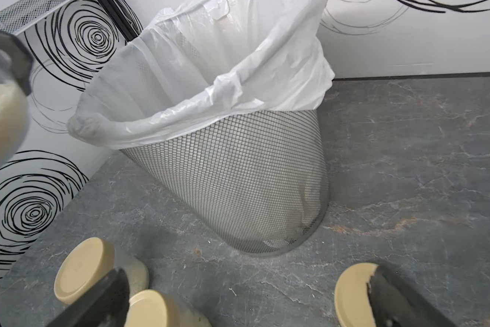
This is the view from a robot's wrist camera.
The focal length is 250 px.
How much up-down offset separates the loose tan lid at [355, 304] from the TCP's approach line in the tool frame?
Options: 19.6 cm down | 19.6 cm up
19.6 cm down
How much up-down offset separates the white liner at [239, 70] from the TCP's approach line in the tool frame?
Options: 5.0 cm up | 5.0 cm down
5.0 cm up
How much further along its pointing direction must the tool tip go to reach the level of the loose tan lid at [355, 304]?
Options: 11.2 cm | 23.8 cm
11.2 cm
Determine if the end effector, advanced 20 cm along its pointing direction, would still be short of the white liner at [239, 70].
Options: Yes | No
No
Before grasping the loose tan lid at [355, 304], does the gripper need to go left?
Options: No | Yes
No
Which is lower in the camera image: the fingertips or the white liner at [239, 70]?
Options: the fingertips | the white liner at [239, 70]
the fingertips
